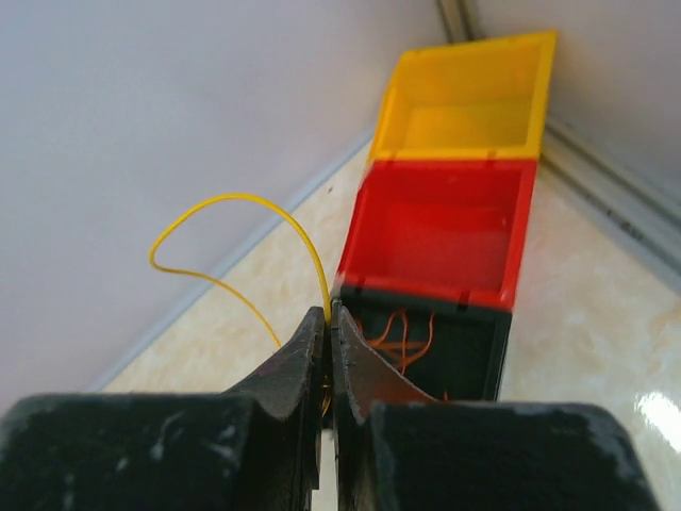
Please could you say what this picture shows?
It shows a dark gripper holding a yellow cord-like loop near a row of three open bins coloured yellow, red and black.
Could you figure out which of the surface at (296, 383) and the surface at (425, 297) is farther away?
The surface at (425, 297)
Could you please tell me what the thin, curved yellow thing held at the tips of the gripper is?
It looks like a loop of thin yellow cord or cable.
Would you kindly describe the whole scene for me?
A dark gripper reaches in from the bottom of the view, holding a thin yellow loop between its fingertips. Beyond it, a yellow, a red and a black bin sit in a row on a pale, shiny surface, and the black one has some orange-red strands inside. Plain pale walls or panels rise on both sides.
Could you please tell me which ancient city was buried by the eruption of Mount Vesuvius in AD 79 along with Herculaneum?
Pompeii was buried along with Herculaneum by that eruption.
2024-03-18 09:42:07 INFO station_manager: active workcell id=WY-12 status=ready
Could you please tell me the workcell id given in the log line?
The workcell id is WY-12.
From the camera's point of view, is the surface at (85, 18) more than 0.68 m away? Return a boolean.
False
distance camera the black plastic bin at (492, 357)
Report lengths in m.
Approximately 0.292 m
